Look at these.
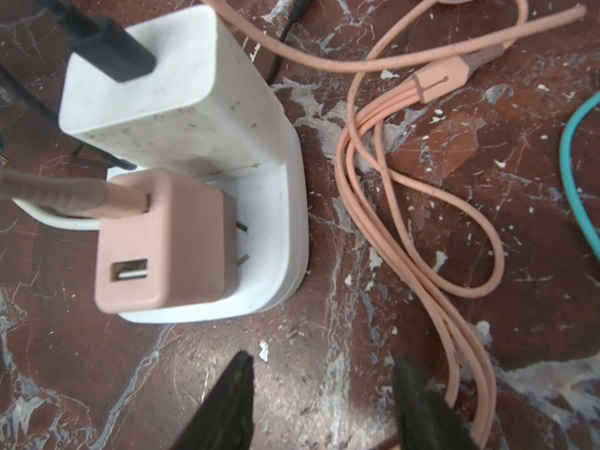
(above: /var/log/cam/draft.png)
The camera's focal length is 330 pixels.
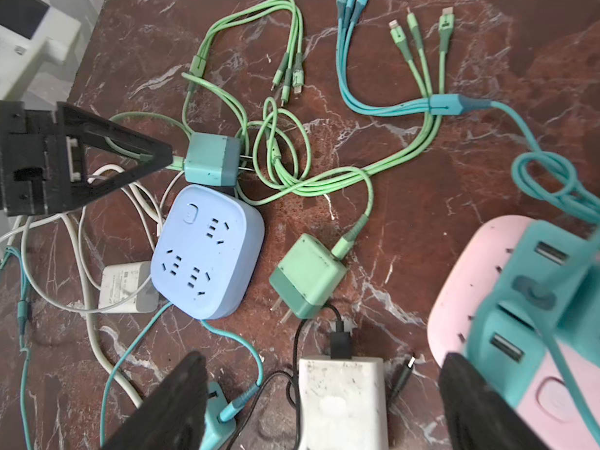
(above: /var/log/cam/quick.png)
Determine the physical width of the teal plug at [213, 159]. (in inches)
About 1.8 in.
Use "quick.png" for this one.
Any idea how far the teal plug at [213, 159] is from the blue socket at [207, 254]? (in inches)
Roughly 3.1 in in a straight line.
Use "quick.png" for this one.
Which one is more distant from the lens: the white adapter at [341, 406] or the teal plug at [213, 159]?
The farther one is the teal plug.
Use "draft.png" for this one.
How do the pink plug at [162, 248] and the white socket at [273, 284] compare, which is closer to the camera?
The pink plug is in front.
